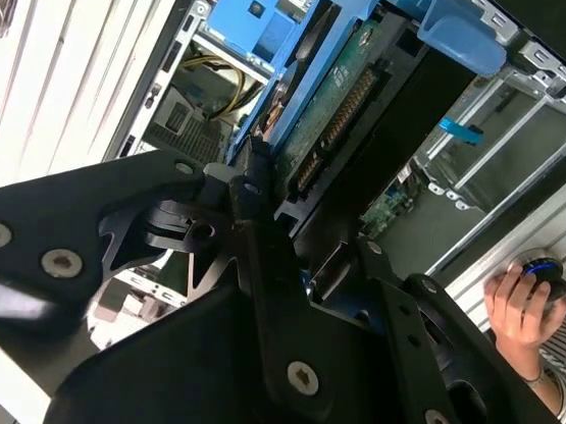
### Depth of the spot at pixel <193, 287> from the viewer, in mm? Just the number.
106

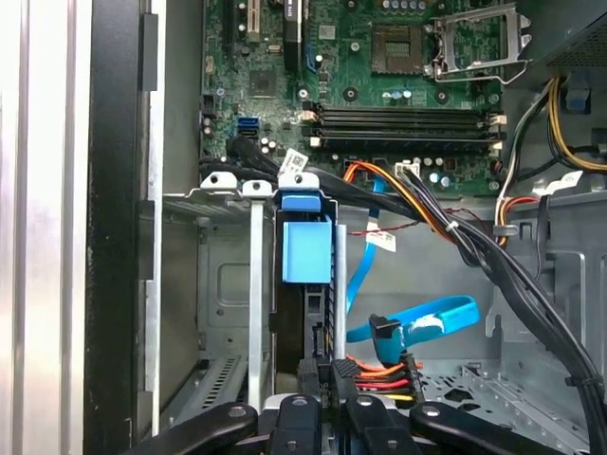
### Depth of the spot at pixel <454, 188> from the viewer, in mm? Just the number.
305

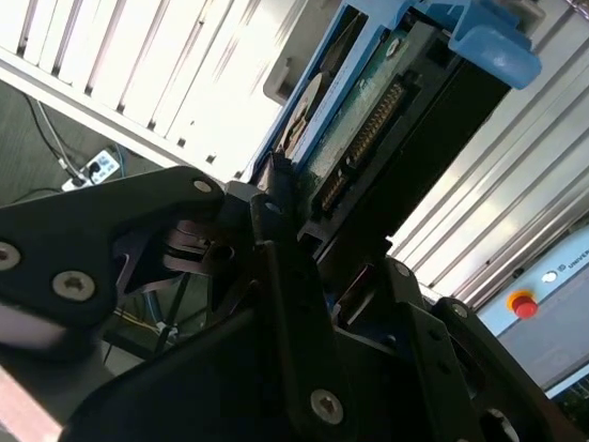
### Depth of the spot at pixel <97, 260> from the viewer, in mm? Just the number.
74

